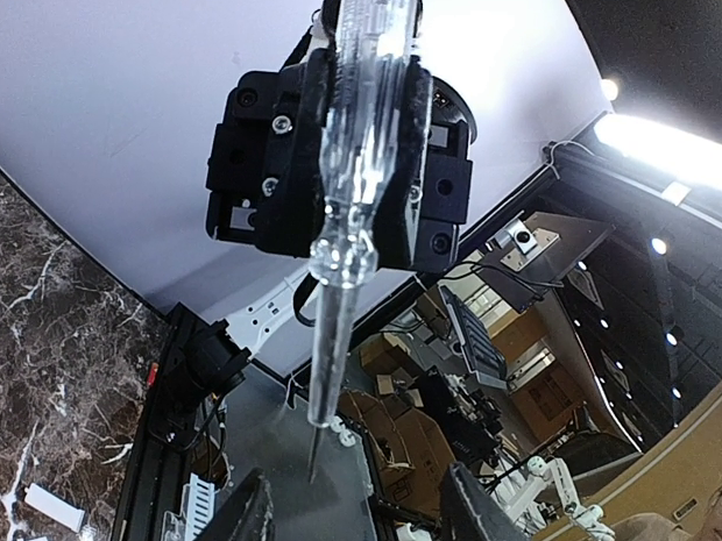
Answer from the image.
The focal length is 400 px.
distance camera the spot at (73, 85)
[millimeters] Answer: 487 millimeters
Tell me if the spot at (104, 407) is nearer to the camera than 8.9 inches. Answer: no
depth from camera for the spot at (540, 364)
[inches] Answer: 206.5 inches
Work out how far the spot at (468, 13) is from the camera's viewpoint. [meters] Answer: 0.553 meters
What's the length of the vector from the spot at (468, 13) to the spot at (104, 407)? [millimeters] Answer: 789 millimeters
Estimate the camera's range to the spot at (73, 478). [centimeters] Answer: 29.9 centimeters
